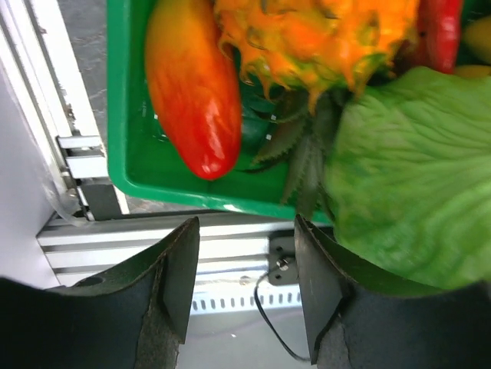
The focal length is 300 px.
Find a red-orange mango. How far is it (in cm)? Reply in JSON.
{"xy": [192, 92], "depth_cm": 16.0}
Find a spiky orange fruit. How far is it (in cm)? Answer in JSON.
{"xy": [307, 38], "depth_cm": 11.7}
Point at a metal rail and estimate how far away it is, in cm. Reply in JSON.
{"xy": [230, 246], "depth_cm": 30.4}
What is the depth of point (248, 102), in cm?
22.2
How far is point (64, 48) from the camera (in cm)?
20.0
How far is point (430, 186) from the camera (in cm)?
12.5
